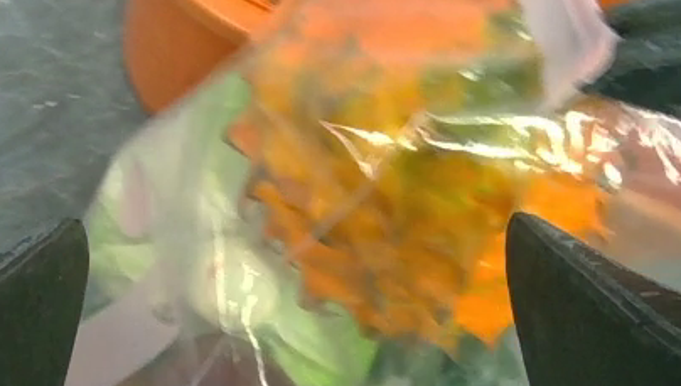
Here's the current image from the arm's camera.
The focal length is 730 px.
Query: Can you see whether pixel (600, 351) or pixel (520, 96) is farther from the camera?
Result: Pixel (520, 96).
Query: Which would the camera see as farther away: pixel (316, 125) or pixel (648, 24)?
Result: Pixel (316, 125).
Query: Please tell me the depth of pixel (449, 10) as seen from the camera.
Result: ~15.8 cm.
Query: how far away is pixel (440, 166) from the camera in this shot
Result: ~16.2 cm.
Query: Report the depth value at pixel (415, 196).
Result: ~16.8 cm.
